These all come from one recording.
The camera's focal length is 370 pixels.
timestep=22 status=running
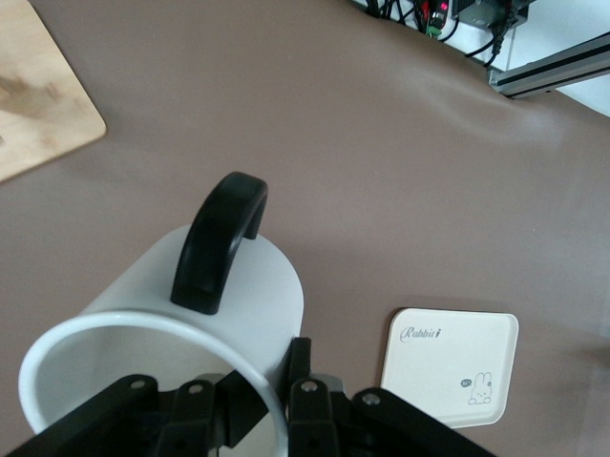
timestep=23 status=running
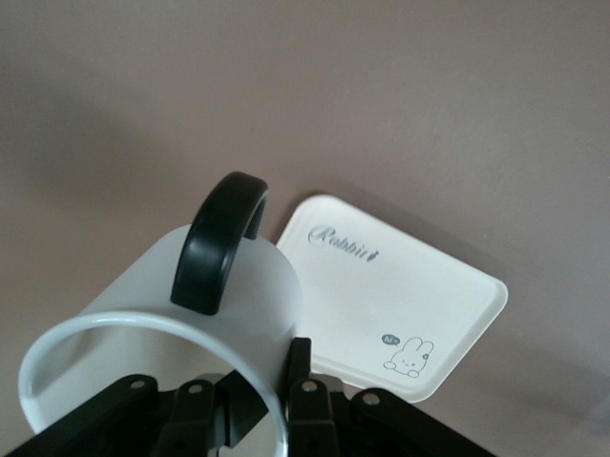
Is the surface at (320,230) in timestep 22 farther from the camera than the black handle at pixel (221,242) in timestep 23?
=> yes
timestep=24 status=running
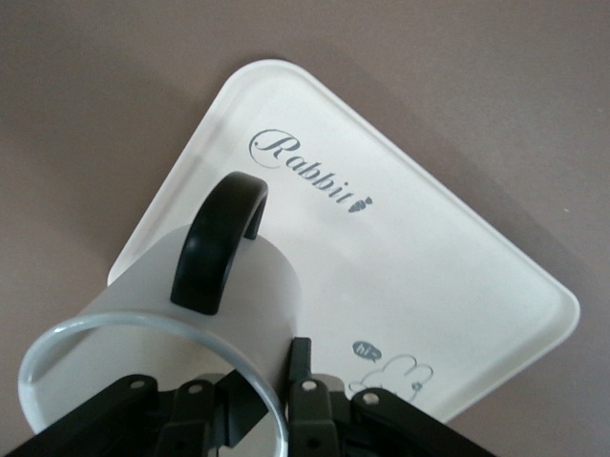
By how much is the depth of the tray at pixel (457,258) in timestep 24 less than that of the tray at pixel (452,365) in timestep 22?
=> 41.3 centimetres
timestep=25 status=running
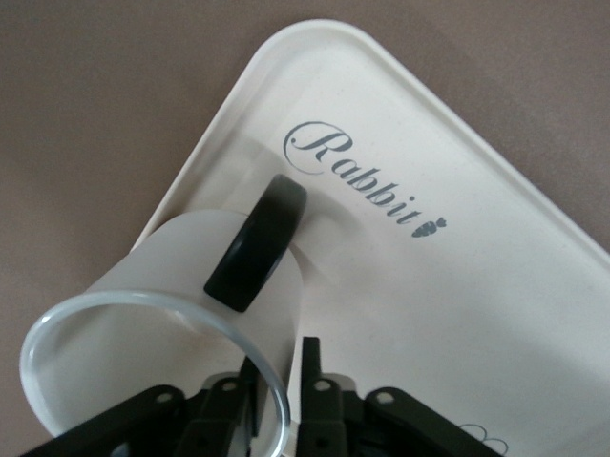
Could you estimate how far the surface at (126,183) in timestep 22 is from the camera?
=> approximately 45.6 centimetres
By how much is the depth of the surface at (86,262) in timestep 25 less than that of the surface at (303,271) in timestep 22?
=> 34.0 centimetres
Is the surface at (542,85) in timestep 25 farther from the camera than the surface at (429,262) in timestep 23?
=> no
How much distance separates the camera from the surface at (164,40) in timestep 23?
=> approximately 33.7 centimetres
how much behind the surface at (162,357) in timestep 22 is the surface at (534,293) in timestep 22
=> approximately 56.5 centimetres
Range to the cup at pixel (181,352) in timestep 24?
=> approximately 19.1 centimetres
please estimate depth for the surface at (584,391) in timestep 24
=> approximately 32.4 centimetres
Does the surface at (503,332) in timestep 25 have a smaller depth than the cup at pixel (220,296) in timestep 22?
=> no
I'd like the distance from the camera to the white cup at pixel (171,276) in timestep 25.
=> approximately 12.3 centimetres
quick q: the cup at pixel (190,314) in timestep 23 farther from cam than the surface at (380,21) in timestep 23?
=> no
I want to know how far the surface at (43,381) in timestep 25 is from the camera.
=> approximately 13.2 centimetres
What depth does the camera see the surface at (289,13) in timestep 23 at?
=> approximately 33.9 centimetres
